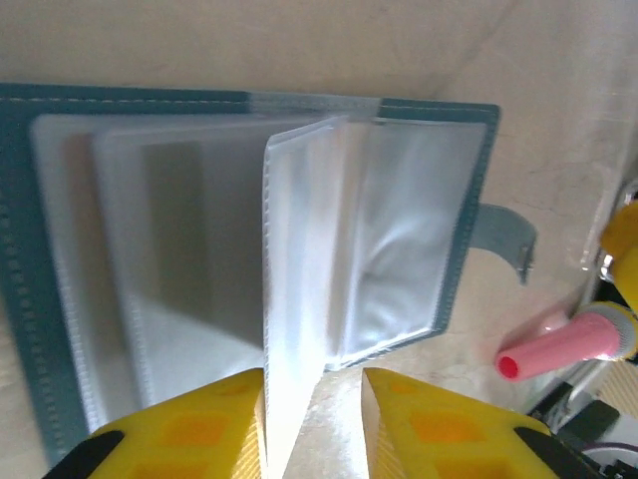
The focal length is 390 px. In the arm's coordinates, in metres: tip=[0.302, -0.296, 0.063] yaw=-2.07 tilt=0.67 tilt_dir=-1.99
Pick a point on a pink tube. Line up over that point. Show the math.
Pink tube: pixel (563, 344)
Spot straight below the gripper: (275, 350)
Gap right in the picture ≈ 0.260 m
Gap up in the picture ≈ -0.127 m
Picture right, in the arm's axes = (cos(yaw), sin(yaw)) = (cos(-2.07), sin(-2.07)) = (-0.479, -0.878)
Picture up, in the arm's axes = (-sin(yaw), cos(yaw)) = (0.878, -0.479)
Move = gap right · picture right + gap up · picture up = 0.260 · (-0.479, -0.878) + (-0.127) · (0.878, -0.479) = (-0.236, -0.167) m
New position = tip + move = (0.302, -0.296) + (-0.236, -0.167) = (0.066, -0.463) m
Length of the move = √((-0.236)² + (-0.167)²) = 0.289 m
Lined up to begin with (within 0.02 m)? 0.289 ≥ 0.02, so no
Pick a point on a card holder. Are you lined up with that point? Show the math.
Card holder: pixel (199, 230)
Spot straight below the gripper: (275, 350)
Gap right in the picture ≈ -0.007 m
Gap up in the picture ≈ 0.029 m
Picture right, in the arm's axes = (cos(yaw), sin(yaw)) = (cos(-2.07), sin(-2.07)) = (-0.479, -0.878)
Picture up, in the arm's axes = (-sin(yaw), cos(yaw)) = (0.878, -0.479)
Move = gap right · picture right + gap up · picture up = -0.007 · (-0.479, -0.878) + 0.029 · (0.878, -0.479) = (0.029, -0.008) m
New position = tip + move = (0.302, -0.296) + (0.029, -0.008) = (0.331, -0.304) m
Length of the move = √(0.029² + (-0.008)²) = 0.030 m
Lined up (within 0.02 m)? 0.030 ≥ 0.02, so no
